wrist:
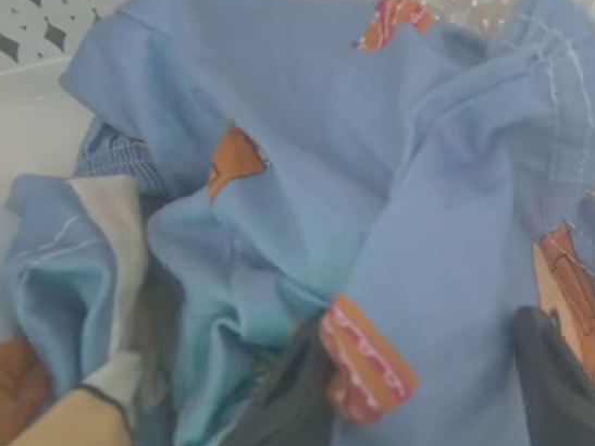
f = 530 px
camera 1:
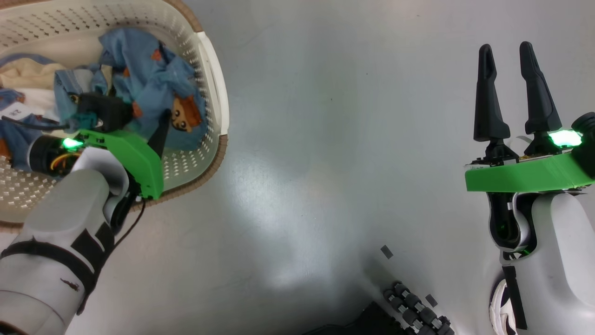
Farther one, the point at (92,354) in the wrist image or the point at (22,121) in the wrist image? the point at (22,121) in the wrist image
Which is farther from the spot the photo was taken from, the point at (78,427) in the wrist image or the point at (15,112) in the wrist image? the point at (15,112) in the wrist image
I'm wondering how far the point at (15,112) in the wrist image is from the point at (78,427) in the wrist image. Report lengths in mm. 108 mm
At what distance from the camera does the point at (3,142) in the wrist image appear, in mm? 185 mm
